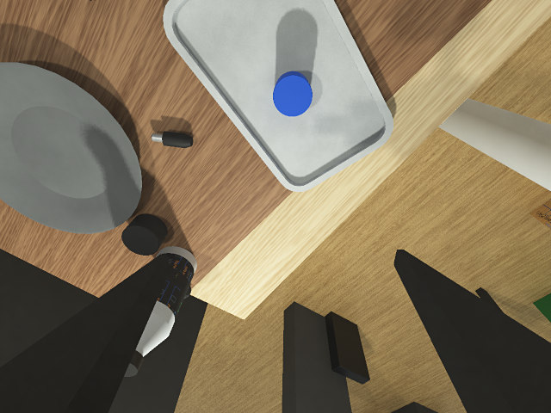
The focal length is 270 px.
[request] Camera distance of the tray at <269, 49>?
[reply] 10.3 inches
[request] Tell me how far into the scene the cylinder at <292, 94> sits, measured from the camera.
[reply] 9.8 inches
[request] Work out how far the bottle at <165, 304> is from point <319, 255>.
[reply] 52.3 inches
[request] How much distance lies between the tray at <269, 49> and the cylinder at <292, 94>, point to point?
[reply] 2.1 inches
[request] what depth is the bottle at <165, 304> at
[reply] 12.6 inches
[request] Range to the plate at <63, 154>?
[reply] 12.8 inches
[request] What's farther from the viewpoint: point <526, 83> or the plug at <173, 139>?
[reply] point <526, 83>
